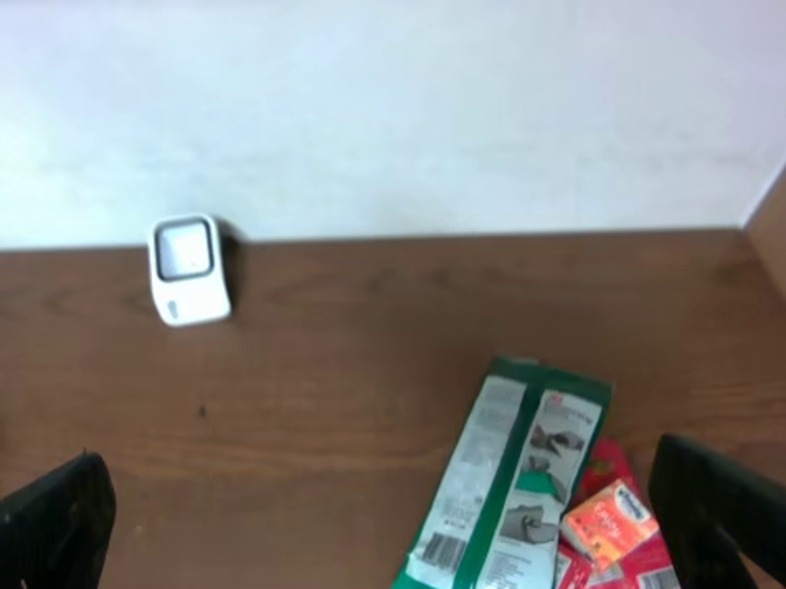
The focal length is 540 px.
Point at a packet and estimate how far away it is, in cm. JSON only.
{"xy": [484, 543], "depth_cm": 48.7}
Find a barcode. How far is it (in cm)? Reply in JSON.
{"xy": [445, 551], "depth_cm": 49.2}
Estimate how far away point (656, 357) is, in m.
0.658
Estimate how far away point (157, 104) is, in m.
0.623
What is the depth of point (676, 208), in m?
0.763
